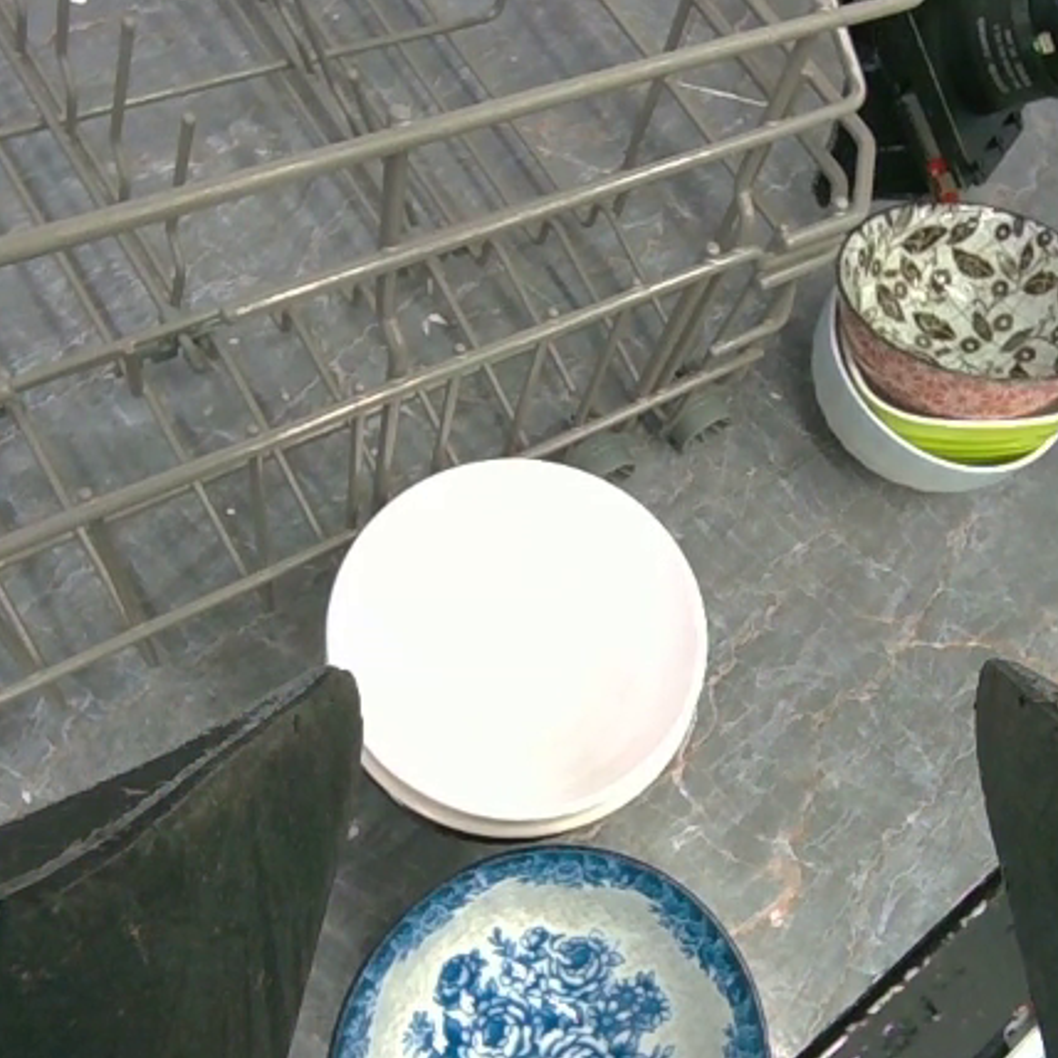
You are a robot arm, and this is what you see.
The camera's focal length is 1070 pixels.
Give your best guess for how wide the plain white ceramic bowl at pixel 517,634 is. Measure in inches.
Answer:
4 in
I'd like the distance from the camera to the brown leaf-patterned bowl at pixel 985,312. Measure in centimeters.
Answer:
47 cm
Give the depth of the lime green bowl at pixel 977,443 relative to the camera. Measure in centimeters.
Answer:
43 cm
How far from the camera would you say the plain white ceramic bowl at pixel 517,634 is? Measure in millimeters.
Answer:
315 mm
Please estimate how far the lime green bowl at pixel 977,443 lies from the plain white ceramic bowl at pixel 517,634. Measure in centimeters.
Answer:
22 cm
